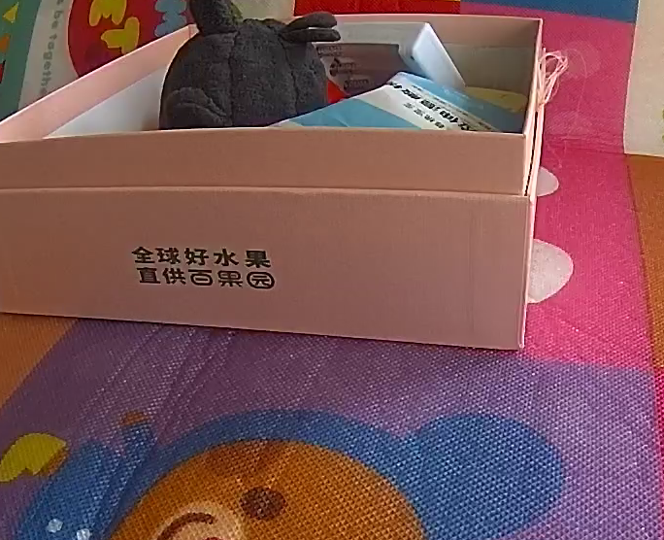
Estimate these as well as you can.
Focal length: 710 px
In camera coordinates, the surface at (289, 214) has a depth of 20.9 cm.
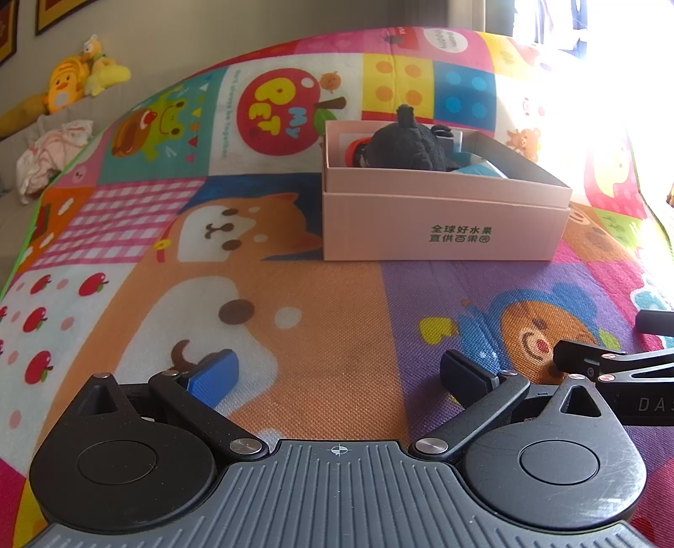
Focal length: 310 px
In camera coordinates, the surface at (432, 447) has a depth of 6.1 cm.
